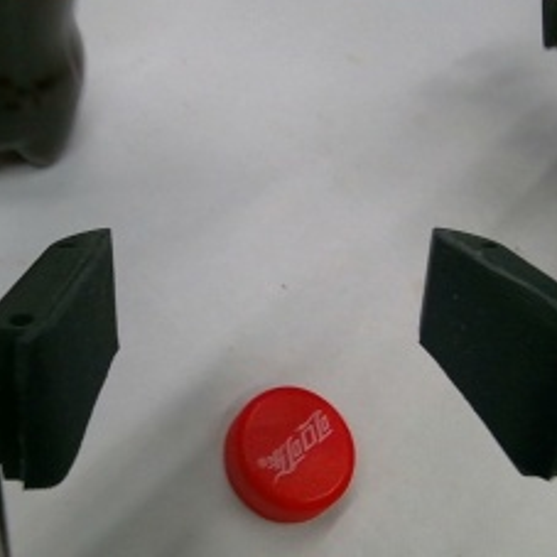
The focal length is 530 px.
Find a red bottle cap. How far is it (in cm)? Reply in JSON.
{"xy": [288, 452], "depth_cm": 12.6}
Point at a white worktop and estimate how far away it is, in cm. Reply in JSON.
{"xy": [305, 153], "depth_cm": 20.6}
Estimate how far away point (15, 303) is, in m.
0.077
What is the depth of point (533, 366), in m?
0.076
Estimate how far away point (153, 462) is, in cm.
13.1
